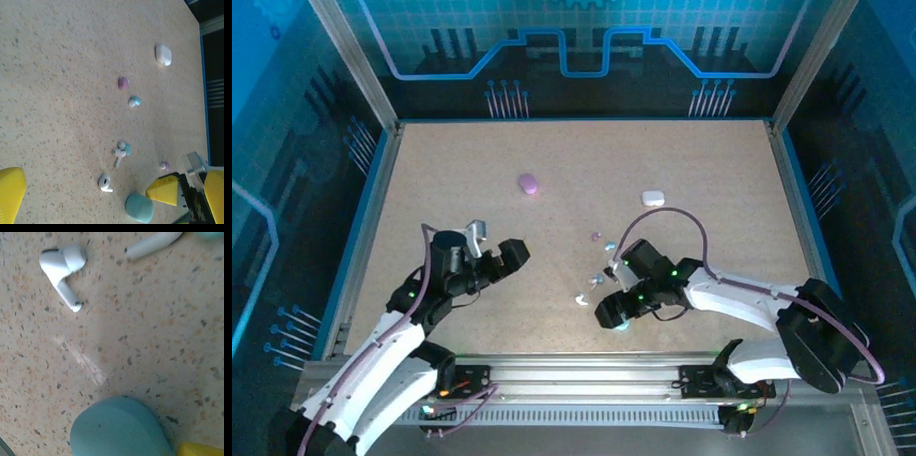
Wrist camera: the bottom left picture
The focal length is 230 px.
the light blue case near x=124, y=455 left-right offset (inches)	right: 0.6
